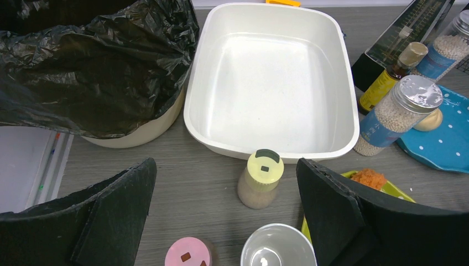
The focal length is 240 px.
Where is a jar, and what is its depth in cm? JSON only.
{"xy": [412, 100], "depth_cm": 30.7}
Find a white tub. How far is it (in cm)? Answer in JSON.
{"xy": [271, 97], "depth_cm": 48.5}
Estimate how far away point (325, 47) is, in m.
0.516
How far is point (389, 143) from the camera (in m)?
0.385
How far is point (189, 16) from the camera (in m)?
0.288
